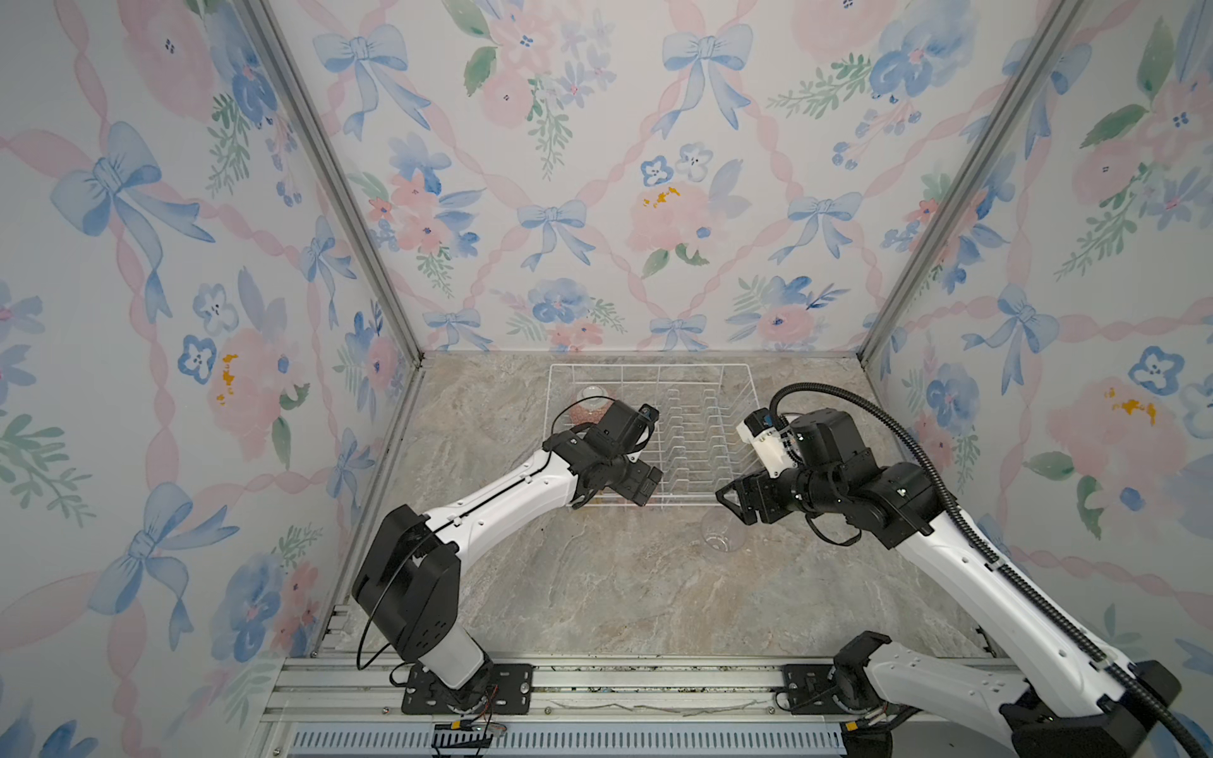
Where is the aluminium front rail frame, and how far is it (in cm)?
(575, 712), 74.1 cm
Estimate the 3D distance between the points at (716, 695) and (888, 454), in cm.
63.3
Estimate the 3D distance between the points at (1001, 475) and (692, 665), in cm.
63.8
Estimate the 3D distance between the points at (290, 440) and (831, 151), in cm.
108.7
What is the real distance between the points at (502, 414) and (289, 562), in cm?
49.0
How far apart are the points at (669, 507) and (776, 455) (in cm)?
36.2
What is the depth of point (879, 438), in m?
1.07
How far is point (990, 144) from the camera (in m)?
0.83
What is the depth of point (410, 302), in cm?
113.8
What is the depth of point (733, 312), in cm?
117.4
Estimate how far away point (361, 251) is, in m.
0.99
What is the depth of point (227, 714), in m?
0.67
